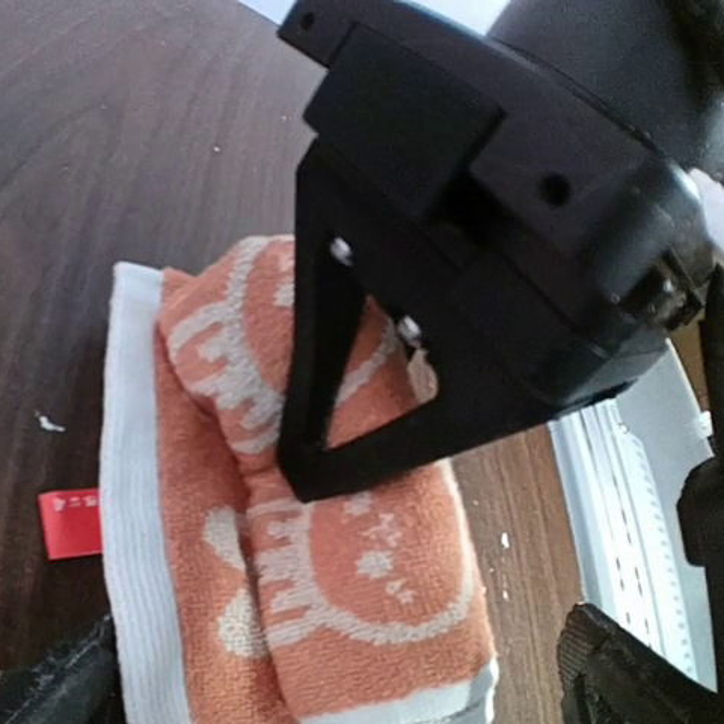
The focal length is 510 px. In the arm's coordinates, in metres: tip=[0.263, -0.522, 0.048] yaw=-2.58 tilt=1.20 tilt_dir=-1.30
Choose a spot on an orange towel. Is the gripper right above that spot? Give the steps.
Orange towel: pixel (338, 610)
Going straight down, the gripper lands at: (352, 640)
Gap right in the image ≈ -0.003 m
Gap up in the image ≈ 0.007 m
Image right, in the arm's axes = (cos(yaw), sin(yaw)) = (cos(-2.58), sin(-2.58)) = (-0.846, -0.533)
Image up, in the arm's axes = (-sin(yaw), cos(yaw)) = (0.533, -0.846)
Move = gap right · image right + gap up · image up = -0.003 · (-0.846, -0.533) + 0.007 · (0.533, -0.846) = (0.006, -0.004) m
New position = tip + move = (0.263, -0.522) + (0.006, -0.004) = (0.269, -0.526) m
Length of the move = √(0.006² + (-0.004)²) = 0.007 m
Lined up (within 0.02 m)? 0.007 < 0.02, so yes
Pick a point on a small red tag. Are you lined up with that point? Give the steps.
Small red tag: pixel (70, 512)
Going straight down, the gripper lands at: (352, 640)
Gap right in the image ≈ -0.057 m
Gap up in the image ≈ 0.023 m
Image right, in the arm's axes = (cos(yaw), sin(yaw)) = (cos(-2.58), sin(-2.58)) = (-0.846, -0.533)
Image up, in the arm's axes = (-sin(yaw), cos(yaw)) = (0.533, -0.846)
Move = gap right · image right + gap up · image up = -0.057 · (-0.846, -0.533) + 0.023 · (0.533, -0.846) = (0.060, 0.011) m
New position = tip + move = (0.263, -0.522) + (0.060, 0.011) = (0.323, -0.511) m
Length of the move = √(0.060² + 0.011²) = 0.061 m
Lined up (within 0.02 m)? 0.061 ≥ 0.02, so no
